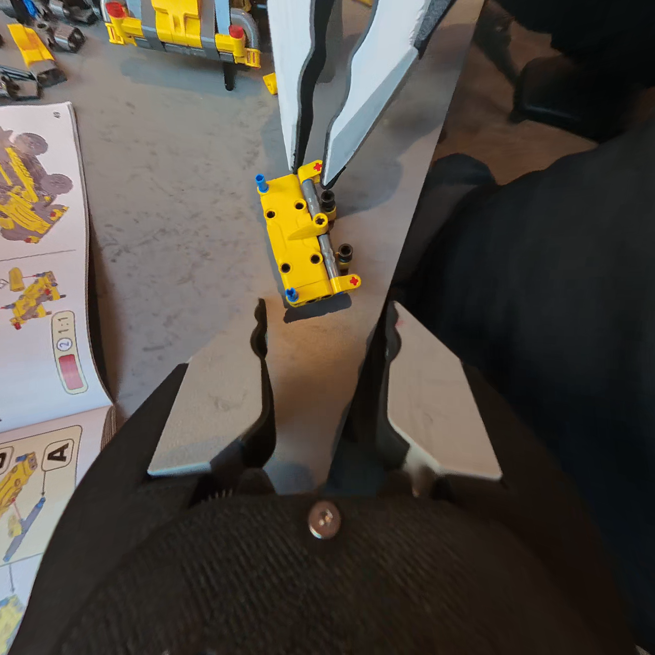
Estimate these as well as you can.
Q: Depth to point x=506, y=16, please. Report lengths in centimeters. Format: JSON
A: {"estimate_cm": 115.7}
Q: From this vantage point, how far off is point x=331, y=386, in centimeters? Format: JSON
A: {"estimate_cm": 14.9}
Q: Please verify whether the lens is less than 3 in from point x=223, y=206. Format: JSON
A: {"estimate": false}
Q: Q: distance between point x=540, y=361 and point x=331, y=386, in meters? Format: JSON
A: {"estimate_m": 0.111}
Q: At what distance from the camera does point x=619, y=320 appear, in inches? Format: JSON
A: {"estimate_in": 4.8}
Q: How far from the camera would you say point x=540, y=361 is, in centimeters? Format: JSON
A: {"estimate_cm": 14.5}
